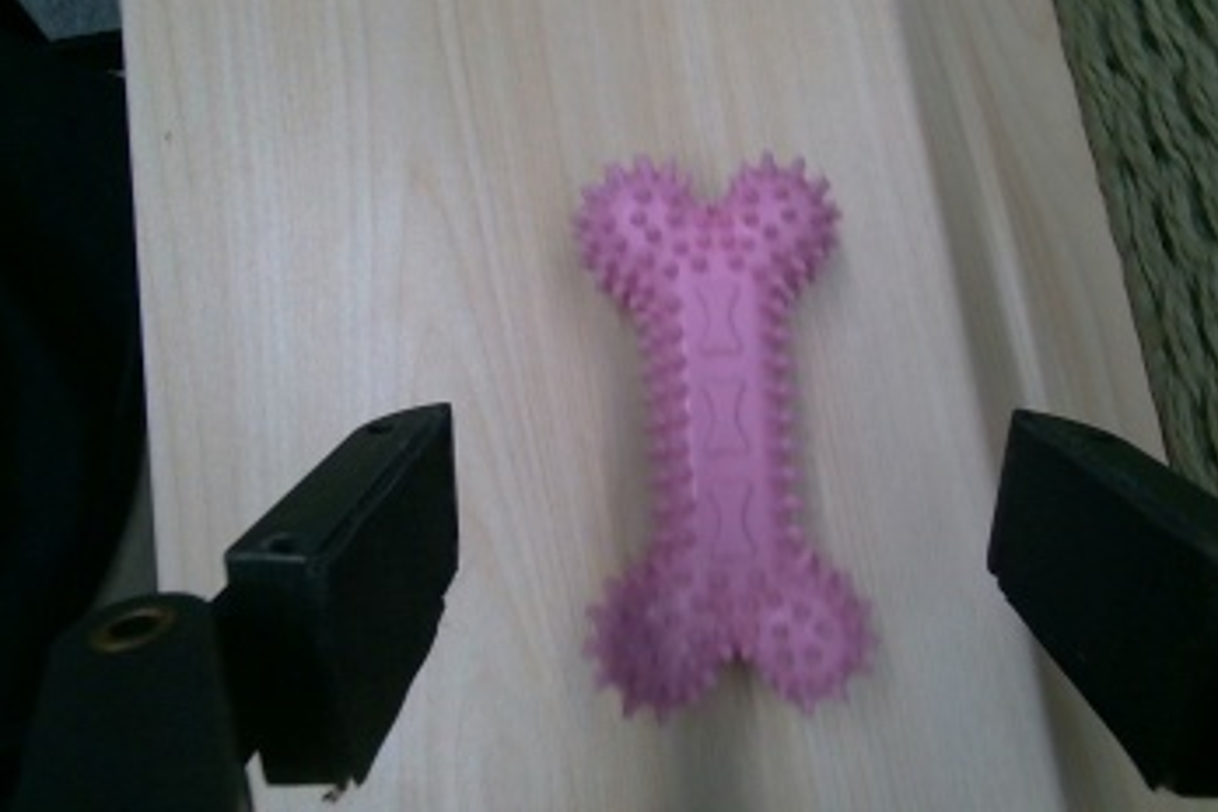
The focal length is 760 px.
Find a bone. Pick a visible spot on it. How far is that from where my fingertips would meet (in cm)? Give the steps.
Where the fingertips would meet: at (710, 436), depth ≈ 11.2 cm
Bone: at (722, 446), depth ≈ 15.2 cm
Ahead = object depth − fingertip depth = 15.2 − 11.2 = 4.0 cm
Right of the fingertips ≈ 0.6 cm
Down from the fingertips ≈ 0.4 cm
Straight-line distance = √(ahead² + right² + down²) = √(4.0² + 0.6² + 0.4²) = 4.1 cm
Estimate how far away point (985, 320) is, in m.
0.188
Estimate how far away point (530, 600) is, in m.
0.174
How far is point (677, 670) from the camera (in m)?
0.146
